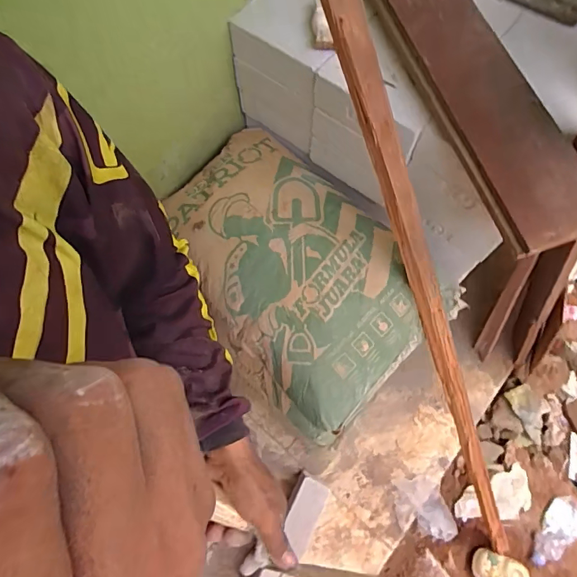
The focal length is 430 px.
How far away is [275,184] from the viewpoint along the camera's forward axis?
809mm

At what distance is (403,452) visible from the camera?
1.386 m

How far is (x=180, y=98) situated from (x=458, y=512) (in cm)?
139.8

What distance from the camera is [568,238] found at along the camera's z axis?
21.19 inches

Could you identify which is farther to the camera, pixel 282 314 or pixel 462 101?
pixel 282 314

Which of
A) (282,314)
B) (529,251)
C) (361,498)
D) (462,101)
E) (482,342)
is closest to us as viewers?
(529,251)

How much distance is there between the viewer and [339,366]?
0.720 m

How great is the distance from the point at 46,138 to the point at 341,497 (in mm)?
1362

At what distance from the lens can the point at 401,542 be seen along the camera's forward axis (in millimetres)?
1316

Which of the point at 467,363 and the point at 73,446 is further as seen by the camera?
the point at 467,363

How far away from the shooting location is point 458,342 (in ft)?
5.053

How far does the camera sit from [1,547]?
2.66 inches

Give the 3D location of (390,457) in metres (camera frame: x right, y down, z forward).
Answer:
(0.319, 0.525, 1.381)

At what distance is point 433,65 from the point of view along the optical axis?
2.136ft

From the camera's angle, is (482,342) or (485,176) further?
(482,342)

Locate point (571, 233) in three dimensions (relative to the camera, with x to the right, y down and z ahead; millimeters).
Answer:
(346, -68, 532)

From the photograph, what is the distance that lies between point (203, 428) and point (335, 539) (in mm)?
1084

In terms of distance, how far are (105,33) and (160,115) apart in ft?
0.615

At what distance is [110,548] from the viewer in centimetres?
8.6

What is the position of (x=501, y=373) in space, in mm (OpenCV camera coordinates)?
(701, 277, 1446)

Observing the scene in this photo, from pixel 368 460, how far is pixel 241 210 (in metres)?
0.958

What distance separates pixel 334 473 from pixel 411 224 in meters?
0.975

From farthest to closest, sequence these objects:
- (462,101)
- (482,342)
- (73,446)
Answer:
(482,342) > (462,101) > (73,446)
